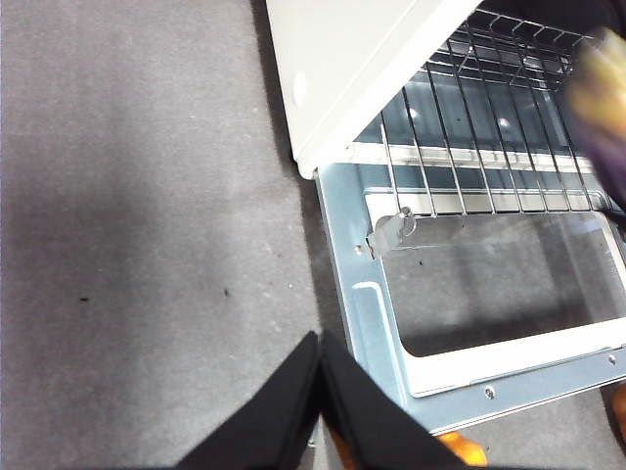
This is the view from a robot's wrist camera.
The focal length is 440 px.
* **depth of the grey table at [147, 196]:** 0.266 m
* **point [341, 38] depth value:** 0.223 m
* **depth of point [275, 280]:** 0.281 m
* **3D dist point [214, 266] to point [376, 208]:** 0.108 m
* **point [376, 208] camera depth:** 0.287 m
* **more distant: point [409, 386] or point [448, 455]:** Point [409, 386]
* **point [105, 295] depth from viewpoint:** 0.238 m
